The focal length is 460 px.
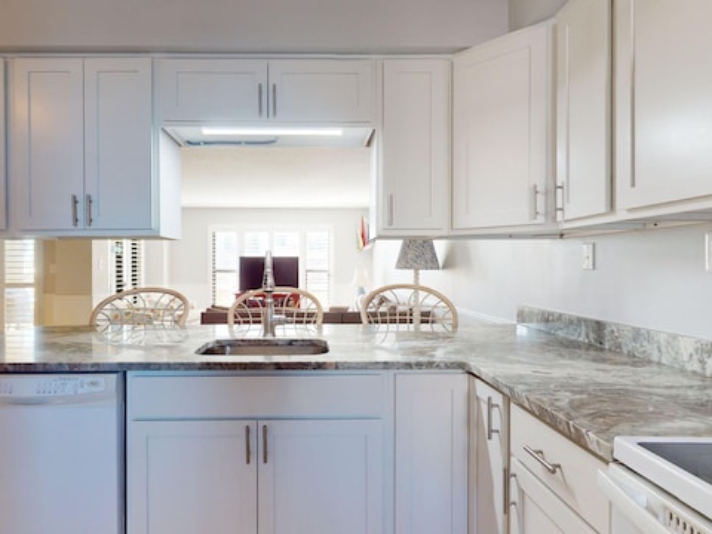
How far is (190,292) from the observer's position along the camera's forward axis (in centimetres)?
818

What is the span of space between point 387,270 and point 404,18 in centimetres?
528

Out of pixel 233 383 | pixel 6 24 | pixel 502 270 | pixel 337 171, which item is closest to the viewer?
pixel 233 383

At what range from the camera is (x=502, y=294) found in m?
3.07

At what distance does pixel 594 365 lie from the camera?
161 cm

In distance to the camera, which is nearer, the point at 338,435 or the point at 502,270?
the point at 338,435

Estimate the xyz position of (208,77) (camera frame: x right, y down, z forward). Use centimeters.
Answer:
(-69, -88, 207)

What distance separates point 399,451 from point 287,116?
1503 mm

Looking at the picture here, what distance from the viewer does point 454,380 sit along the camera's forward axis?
5.45ft

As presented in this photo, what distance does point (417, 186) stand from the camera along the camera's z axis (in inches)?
86.5

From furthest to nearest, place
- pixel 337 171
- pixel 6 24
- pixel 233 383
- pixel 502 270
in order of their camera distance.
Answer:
pixel 337 171, pixel 502 270, pixel 6 24, pixel 233 383

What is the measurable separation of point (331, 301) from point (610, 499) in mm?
7668

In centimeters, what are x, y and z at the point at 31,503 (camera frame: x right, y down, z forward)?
(-112, 82, 149)

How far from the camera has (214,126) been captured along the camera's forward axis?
2.09 m

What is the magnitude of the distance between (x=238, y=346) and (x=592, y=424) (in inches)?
57.4

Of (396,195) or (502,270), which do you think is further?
(502,270)

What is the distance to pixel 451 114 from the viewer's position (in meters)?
2.19

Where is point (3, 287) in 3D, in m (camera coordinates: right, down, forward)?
(-4.44, 0.25, 5.40)

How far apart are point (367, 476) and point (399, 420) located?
227 mm

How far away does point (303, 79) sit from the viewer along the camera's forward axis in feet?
6.93

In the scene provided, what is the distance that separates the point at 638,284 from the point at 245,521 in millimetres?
1645

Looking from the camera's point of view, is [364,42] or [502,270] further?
[502,270]

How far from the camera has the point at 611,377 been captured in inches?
57.3
